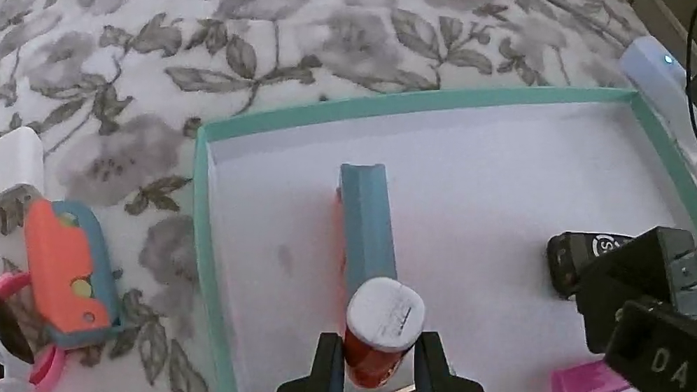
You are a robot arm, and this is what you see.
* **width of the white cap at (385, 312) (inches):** 0.8
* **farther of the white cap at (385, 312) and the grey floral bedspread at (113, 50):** grey floral bedspread
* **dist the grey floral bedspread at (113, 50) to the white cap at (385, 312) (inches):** 10.5
